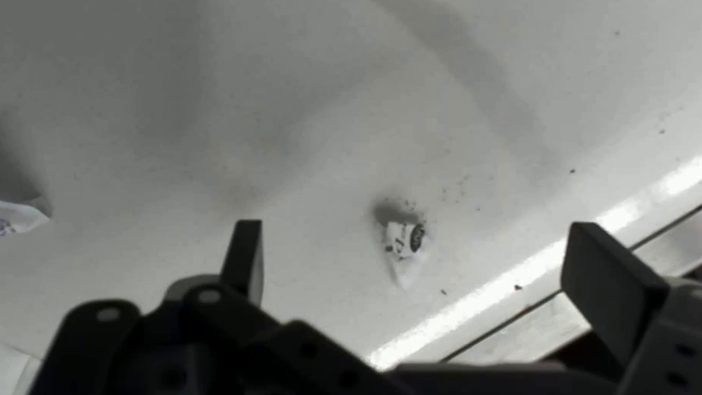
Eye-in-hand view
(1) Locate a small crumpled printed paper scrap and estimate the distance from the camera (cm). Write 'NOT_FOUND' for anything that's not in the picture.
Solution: column 404, row 239, 18cm
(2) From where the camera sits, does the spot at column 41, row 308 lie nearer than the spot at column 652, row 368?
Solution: nope
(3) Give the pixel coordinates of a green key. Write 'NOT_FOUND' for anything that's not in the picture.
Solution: NOT_FOUND
